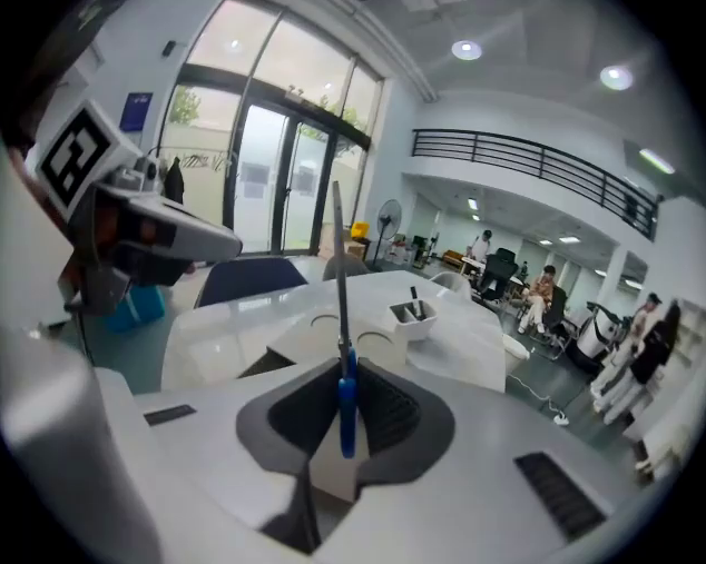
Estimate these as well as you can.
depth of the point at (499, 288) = 6.8 ft
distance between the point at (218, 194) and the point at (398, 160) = 12.3 ft
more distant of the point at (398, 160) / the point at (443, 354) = the point at (398, 160)
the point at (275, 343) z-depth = 0.9 ft
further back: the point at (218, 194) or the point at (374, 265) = the point at (374, 265)
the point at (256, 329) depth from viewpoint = 1.1 ft
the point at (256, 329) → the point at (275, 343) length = 0.4 ft
